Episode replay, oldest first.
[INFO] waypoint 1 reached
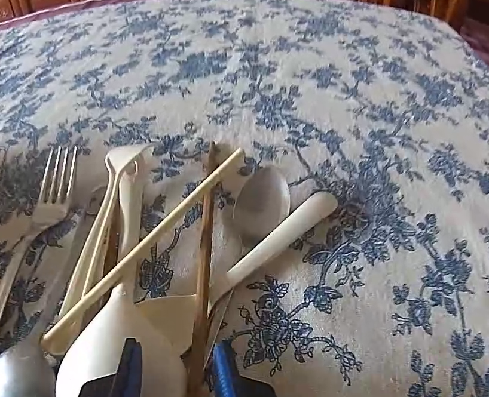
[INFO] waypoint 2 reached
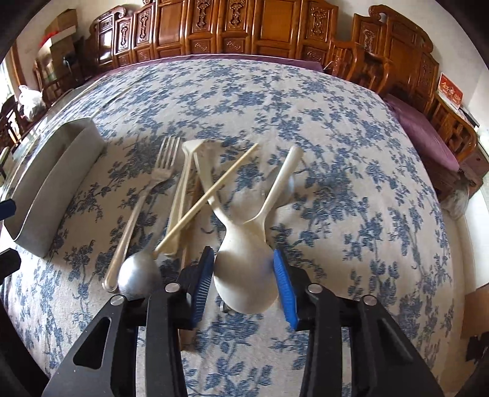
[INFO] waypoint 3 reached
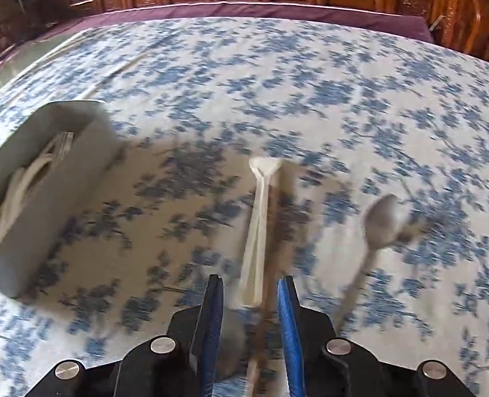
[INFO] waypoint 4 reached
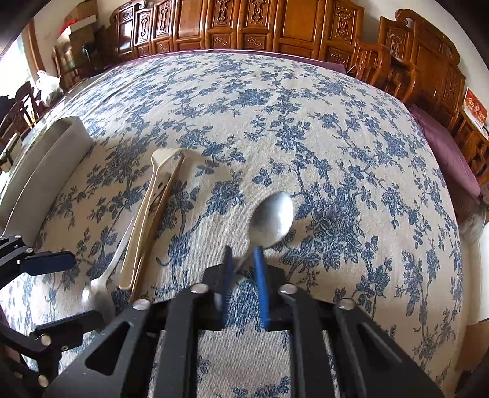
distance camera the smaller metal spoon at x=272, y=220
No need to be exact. 132 millimeters
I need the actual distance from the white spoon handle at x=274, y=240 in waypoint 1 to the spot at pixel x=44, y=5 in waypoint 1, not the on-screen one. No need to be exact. 1417 millimeters
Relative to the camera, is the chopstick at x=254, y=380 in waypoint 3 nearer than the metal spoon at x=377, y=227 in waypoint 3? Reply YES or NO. YES
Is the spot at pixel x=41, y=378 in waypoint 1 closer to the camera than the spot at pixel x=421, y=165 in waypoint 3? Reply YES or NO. YES
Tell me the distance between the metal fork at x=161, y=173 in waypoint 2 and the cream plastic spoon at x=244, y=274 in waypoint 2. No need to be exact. 147 millimeters
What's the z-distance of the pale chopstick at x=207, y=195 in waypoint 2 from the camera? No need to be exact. 169 millimeters
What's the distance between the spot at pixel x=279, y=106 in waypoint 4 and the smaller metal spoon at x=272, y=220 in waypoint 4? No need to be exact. 181 millimeters
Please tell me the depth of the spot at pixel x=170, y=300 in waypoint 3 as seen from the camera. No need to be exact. 206 millimeters
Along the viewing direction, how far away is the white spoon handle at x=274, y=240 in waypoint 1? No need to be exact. 180 millimeters
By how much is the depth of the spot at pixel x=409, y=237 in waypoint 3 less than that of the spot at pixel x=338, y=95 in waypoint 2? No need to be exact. 111 millimeters
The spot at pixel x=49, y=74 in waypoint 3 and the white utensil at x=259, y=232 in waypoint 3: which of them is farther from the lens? The spot at pixel x=49, y=74 in waypoint 3
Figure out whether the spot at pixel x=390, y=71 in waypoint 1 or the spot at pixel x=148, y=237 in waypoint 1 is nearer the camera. The spot at pixel x=148, y=237 in waypoint 1
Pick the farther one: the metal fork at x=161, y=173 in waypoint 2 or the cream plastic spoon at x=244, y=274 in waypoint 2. The metal fork
